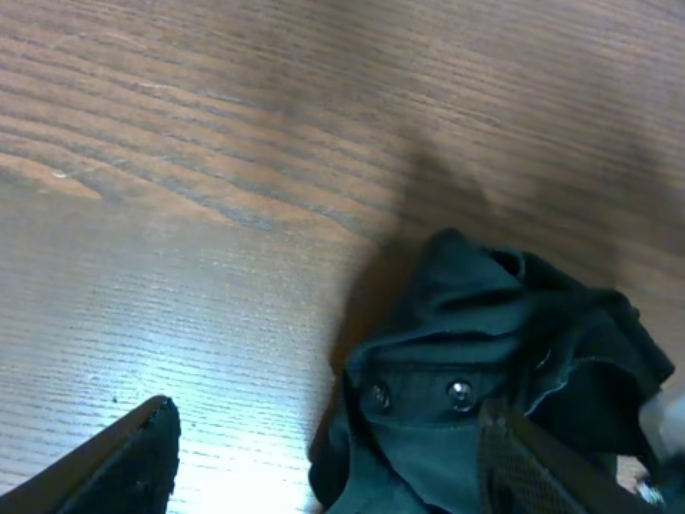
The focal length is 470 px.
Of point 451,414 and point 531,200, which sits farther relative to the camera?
point 531,200

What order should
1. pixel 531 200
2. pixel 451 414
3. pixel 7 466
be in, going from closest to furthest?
pixel 451 414 → pixel 7 466 → pixel 531 200

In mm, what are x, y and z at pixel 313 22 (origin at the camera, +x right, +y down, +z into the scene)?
(-18, -140, 274)

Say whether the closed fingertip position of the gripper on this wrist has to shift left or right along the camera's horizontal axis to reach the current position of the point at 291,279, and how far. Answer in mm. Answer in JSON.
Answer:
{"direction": "left", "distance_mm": 25}

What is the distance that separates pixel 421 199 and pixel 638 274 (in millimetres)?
165

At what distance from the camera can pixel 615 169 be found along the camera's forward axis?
32.0 centimetres

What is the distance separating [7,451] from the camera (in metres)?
0.25

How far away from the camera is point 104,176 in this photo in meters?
0.25

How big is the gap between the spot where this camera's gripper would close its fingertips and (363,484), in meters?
0.16

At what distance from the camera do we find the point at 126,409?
0.26 m

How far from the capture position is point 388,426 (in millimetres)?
218

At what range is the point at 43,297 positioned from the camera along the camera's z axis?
0.25m

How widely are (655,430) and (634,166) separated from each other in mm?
236

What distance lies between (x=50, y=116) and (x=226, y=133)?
95mm

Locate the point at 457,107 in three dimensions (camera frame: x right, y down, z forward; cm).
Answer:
(7.2, -9.4, 29.5)

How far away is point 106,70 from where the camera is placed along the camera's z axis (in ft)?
0.82

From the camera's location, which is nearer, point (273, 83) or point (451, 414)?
point (451, 414)

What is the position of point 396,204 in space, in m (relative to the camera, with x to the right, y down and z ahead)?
(0.033, -0.032, 0.289)

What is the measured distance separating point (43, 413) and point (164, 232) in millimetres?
122

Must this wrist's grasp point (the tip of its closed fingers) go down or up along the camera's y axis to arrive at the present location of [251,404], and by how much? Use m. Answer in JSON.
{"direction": "down", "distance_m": 0.054}

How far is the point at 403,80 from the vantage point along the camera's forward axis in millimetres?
287

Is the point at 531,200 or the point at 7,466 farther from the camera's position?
the point at 531,200

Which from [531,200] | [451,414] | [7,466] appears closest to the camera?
[451,414]

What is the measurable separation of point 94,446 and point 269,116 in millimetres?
230

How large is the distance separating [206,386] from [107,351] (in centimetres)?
5.9

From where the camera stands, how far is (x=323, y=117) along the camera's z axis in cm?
27.7

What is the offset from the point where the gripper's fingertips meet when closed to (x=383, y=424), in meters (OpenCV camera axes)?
(0.025, 0.046, 0.127)
